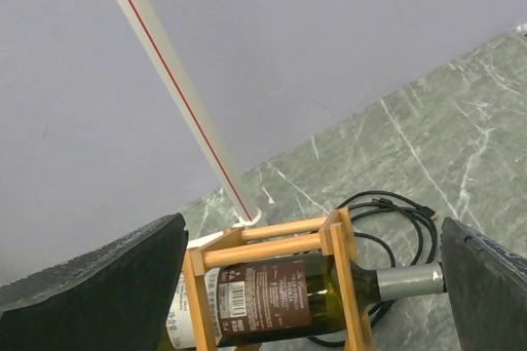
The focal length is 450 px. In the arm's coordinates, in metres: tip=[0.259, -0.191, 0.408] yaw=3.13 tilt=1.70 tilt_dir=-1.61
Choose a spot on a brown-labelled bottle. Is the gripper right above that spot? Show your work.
Brown-labelled bottle: at (275, 298)
Where the gripper would land: below the picture
Offset right in the picture ≈ -0.080 m
Offset up in the picture ≈ 0.106 m
Picture right, in the arm's axes = (cos(yaw), sin(yaw)) = (cos(3.13), sin(3.13)) = (-1.000, 0.012)
Picture up, in the arm's axes = (-sin(yaw), cos(yaw)) = (-0.012, -1.000)
Move = offset right × picture right + offset up × picture up = -0.080 × (-1.000, 0.012) + 0.106 × (-0.012, -1.000) = (0.079, -0.107) m
Goal = tip + move = (0.259, -0.191) + (0.079, -0.107) = (0.338, -0.298) m
Distance to move = √(0.079² + (-0.107)²) = 0.133 m
Lined up (within 0.02 m)? 0.133 ≥ 0.02, so no
